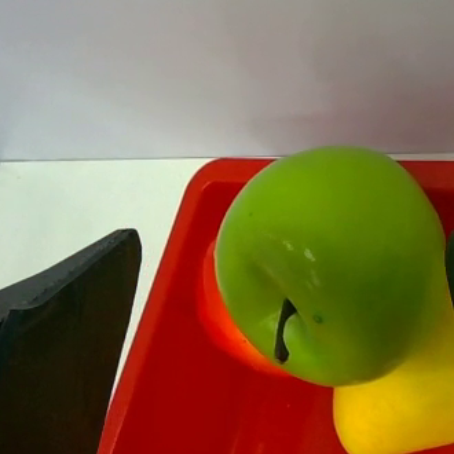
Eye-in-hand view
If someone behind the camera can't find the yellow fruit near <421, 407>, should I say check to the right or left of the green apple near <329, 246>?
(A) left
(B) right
B
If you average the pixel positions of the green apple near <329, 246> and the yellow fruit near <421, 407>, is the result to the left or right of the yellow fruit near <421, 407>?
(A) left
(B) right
A
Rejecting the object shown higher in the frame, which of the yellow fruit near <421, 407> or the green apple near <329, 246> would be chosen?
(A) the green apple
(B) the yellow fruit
B
